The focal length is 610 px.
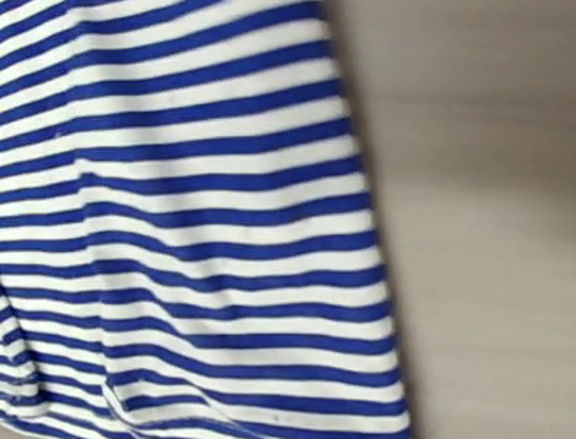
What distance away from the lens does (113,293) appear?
0.188 metres

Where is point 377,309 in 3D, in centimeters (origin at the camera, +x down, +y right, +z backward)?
(2.2, 2.2, -15.0)

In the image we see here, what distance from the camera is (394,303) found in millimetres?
153

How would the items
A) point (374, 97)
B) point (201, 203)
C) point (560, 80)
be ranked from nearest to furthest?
point (560, 80)
point (374, 97)
point (201, 203)

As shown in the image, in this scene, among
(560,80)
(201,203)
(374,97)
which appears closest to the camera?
(560,80)

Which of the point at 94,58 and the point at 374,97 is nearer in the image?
the point at 374,97

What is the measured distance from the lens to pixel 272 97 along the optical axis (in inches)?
5.72

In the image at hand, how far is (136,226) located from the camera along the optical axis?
173 millimetres

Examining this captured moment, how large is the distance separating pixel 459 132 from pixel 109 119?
9.6 centimetres

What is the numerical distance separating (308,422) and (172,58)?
0.345ft

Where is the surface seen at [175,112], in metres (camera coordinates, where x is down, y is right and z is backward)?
(-0.028, -0.030, -0.159)

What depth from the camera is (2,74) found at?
0.196 meters

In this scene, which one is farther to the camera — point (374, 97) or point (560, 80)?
point (374, 97)

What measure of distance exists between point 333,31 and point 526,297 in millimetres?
78

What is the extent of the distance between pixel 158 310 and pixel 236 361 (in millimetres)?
30

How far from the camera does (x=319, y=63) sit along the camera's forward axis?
140 millimetres

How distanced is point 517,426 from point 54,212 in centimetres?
16.2

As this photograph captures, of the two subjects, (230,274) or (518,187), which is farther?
(230,274)

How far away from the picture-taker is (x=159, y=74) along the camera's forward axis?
0.158 metres

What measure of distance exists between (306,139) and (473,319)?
2.36 inches

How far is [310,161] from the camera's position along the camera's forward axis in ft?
0.479

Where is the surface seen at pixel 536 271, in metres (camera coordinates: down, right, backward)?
(0.012, 0.058, -0.134)

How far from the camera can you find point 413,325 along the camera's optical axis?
0.153 metres
